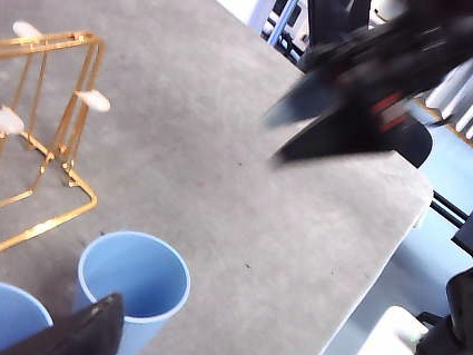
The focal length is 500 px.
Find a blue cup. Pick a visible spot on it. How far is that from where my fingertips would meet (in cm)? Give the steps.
Where the fingertips would meet: at (293, 307), depth ≈ 13.3 cm
Blue cup: at (134, 265), depth ≈ 43.0 cm
Forward = object depth − fingertip depth = 43.0 − 13.3 = 29.7 cm
Right of the fingertips ≈ -13.6 cm
Down from the fingertips ≈ 2.4 cm
Distance = √(forward² + right² + down²) = √(29.7² + (-13.6)² + 2.4²) = 32.8 cm
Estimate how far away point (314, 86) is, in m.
0.374
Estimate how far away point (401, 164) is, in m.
0.978
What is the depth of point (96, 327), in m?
0.114
